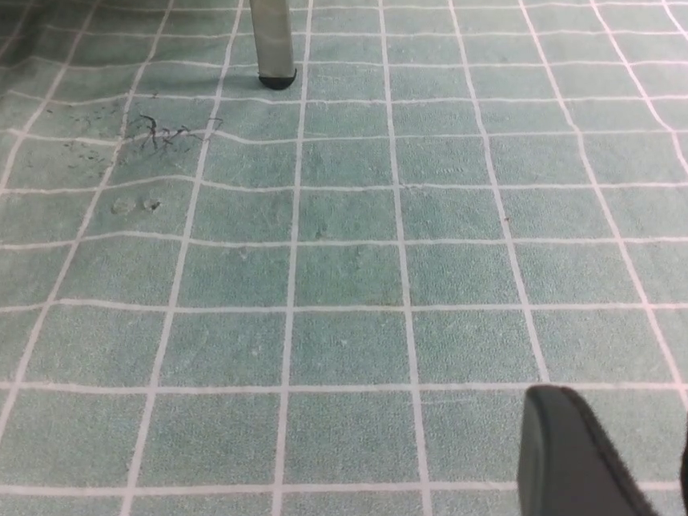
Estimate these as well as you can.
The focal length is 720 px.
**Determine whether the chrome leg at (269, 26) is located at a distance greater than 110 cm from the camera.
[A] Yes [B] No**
B

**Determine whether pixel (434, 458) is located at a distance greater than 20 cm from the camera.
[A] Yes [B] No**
A

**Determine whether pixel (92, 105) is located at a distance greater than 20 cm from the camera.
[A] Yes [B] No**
A

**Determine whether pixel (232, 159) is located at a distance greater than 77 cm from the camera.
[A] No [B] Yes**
A

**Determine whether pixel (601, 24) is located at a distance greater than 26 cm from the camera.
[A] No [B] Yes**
B

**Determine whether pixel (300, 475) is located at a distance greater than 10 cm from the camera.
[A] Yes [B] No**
A

